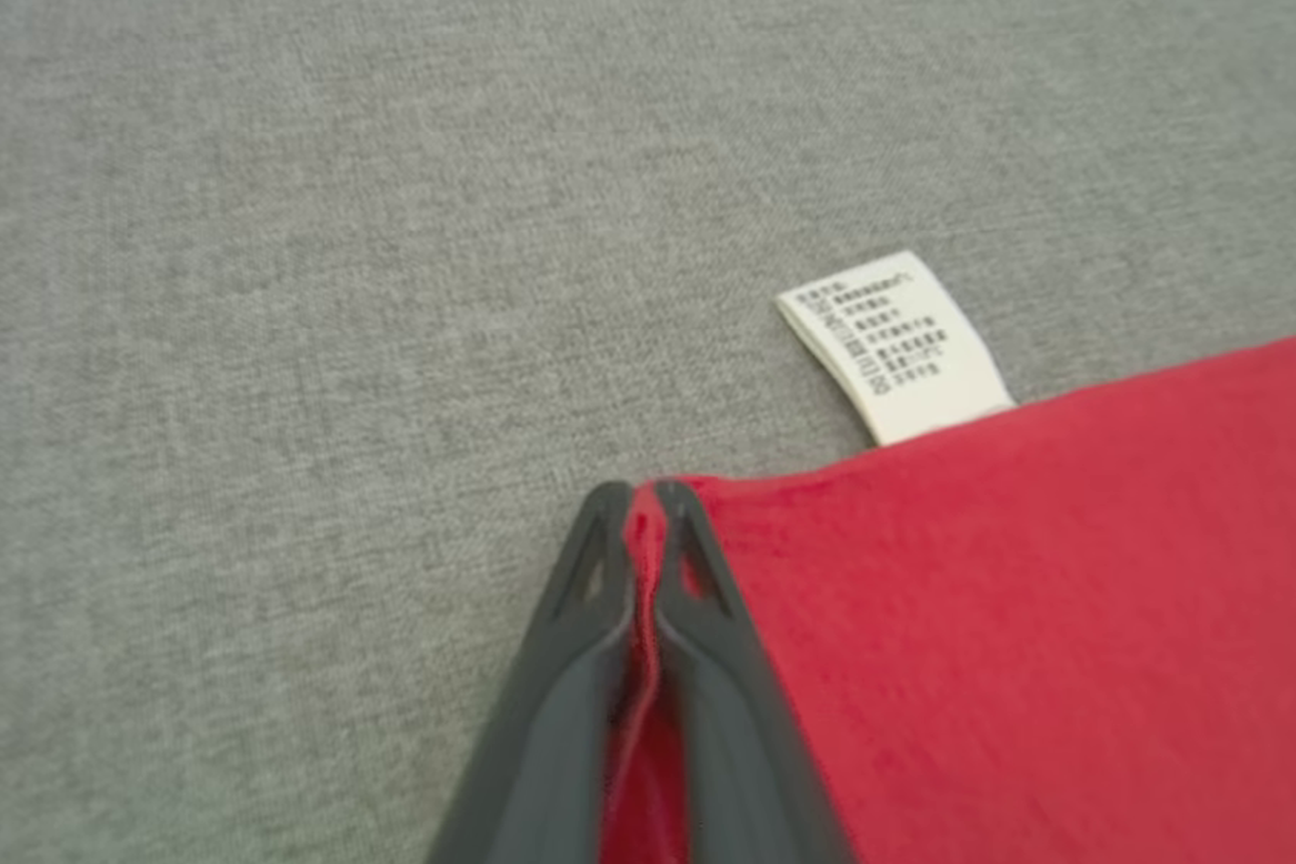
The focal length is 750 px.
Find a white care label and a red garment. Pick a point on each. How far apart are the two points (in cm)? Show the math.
White care label: at (898, 343), depth ≈ 11.1 cm
Red garment: at (1173, 672), depth ≈ 9.6 cm
Difference across the image ≈ 5.5 cm
Depth difference = 11.1 − 9.6 = 1.5 cm
Straight-line distance = √(difference across the image² + depth difference²) = √(5.5² + 1.5²) = 5.7 cm
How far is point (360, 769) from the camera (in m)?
0.08
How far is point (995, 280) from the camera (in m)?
0.12
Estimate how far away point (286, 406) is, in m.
0.10
